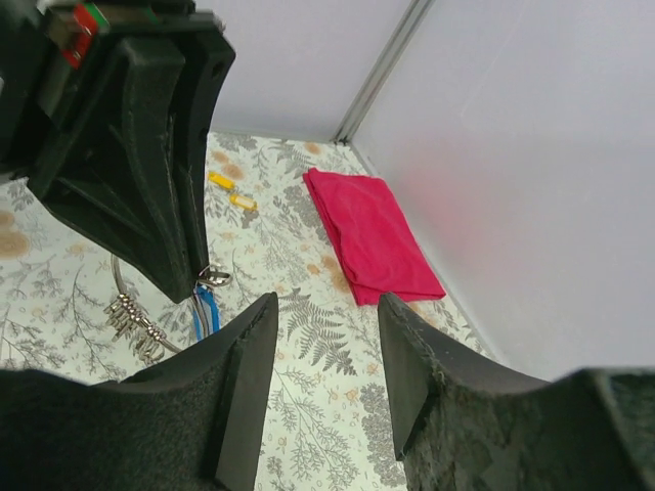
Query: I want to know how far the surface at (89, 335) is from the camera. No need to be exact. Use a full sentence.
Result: From the look of it, the surface at (89, 335) is 17 in from the camera.
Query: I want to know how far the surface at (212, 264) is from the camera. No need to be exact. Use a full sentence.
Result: From the look of it, the surface at (212, 264) is 22 in from the camera.
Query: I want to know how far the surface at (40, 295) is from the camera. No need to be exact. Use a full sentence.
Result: From the look of it, the surface at (40, 295) is 17 in from the camera.
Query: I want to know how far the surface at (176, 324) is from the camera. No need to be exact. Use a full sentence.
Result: From the look of it, the surface at (176, 324) is 19 in from the camera.
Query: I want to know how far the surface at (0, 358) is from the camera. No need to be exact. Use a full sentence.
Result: From the look of it, the surface at (0, 358) is 15 in from the camera.
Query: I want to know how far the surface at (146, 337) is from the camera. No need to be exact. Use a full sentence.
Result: From the look of it, the surface at (146, 337) is 18 in from the camera.
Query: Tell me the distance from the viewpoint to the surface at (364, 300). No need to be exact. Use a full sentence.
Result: The depth of the surface at (364, 300) is 26 in.
